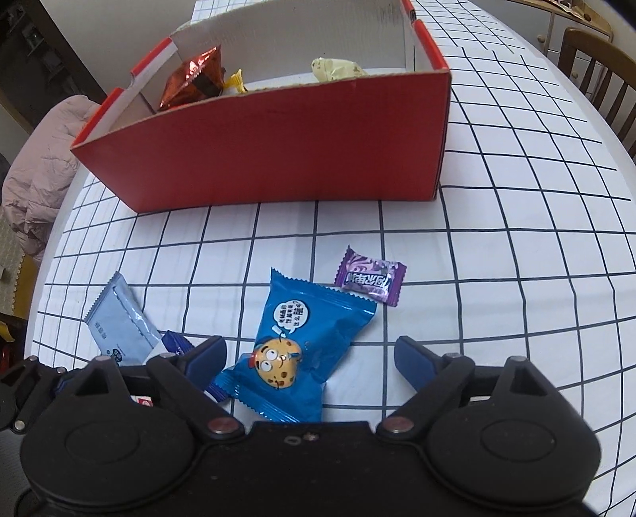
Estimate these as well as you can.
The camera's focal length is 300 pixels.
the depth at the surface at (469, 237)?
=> The surface at (469, 237) sits 18.3 centimetres from the camera.
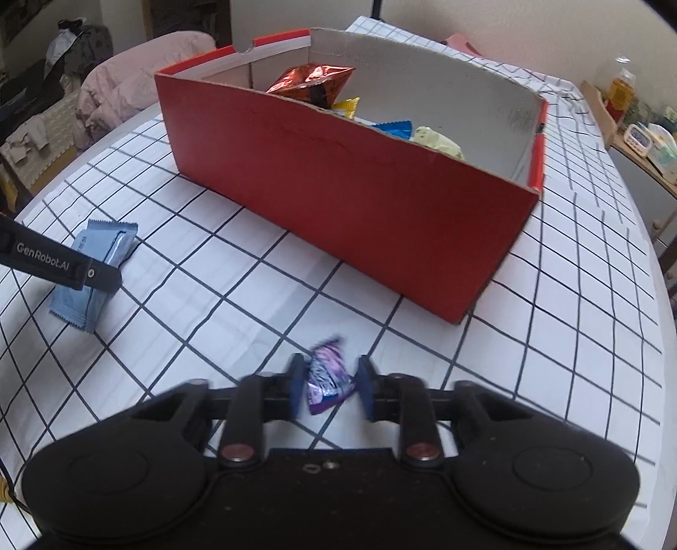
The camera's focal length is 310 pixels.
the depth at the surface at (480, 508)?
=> The surface at (480, 508) sits 3.9 centimetres from the camera.
